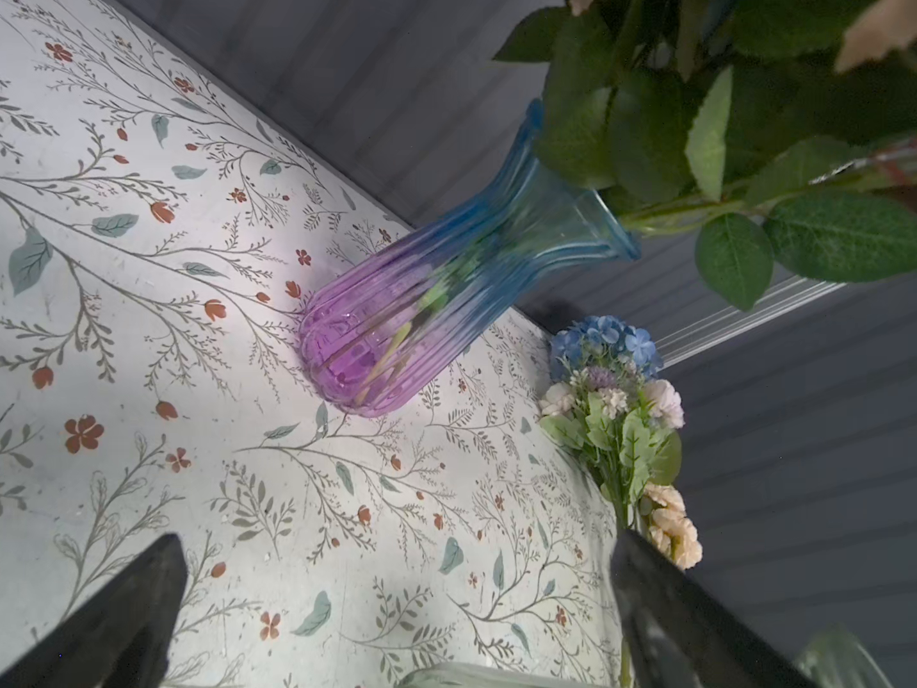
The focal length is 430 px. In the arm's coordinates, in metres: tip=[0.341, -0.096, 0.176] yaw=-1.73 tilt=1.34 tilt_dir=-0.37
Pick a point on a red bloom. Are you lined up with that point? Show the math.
Red bloom: pixel (86, 430)
Going straight down, the gripper lands at: (126, 665)
Error right in the picture ≈ -0.053 m
Error up in the picture ≈ 0.080 m
Picture right, in the arm's axes = (cos(yaw), sin(yaw)) = (cos(-1.73), sin(-1.73)) = (-0.159, -0.987)
Picture up, in the arm's axes = (-sin(yaw), cos(yaw)) = (0.987, -0.159)
Move = error right * picture right + error up * picture up = -0.053 * (-0.159, -0.987) + 0.080 * (0.987, -0.159) = (0.087, 0.040) m
New position = tip + move = (0.341, -0.096) + (0.087, 0.040) = (0.428, -0.056) m
Length of the move = sqrt(0.087^2 + 0.040^2) = 0.096 m
Lined up (within 0.02 m)? 0.096 >= 0.02, so no
